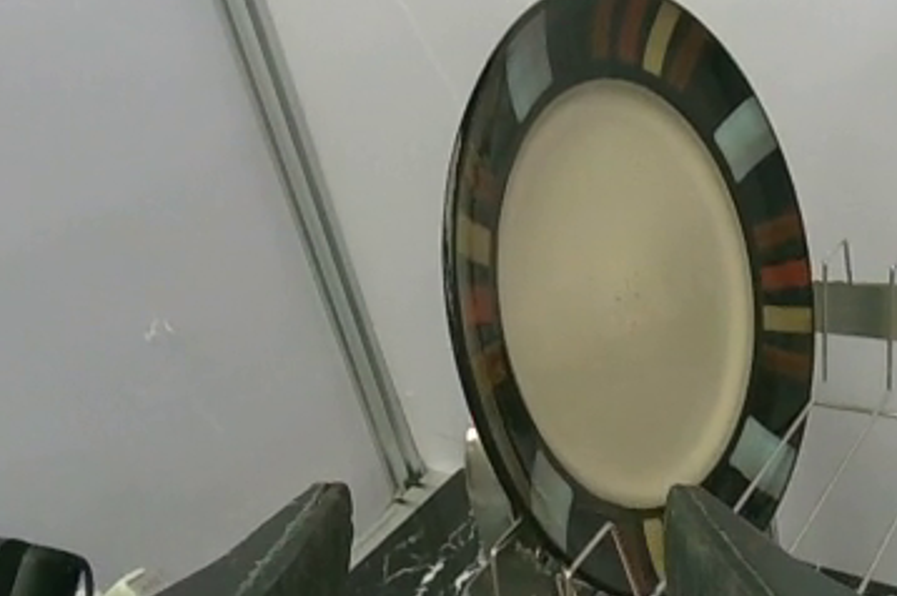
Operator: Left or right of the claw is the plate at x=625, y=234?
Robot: right
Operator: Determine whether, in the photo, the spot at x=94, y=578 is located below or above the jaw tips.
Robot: below
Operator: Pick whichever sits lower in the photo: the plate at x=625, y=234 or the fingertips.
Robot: the fingertips
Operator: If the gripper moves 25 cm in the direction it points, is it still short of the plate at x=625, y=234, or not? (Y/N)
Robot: N
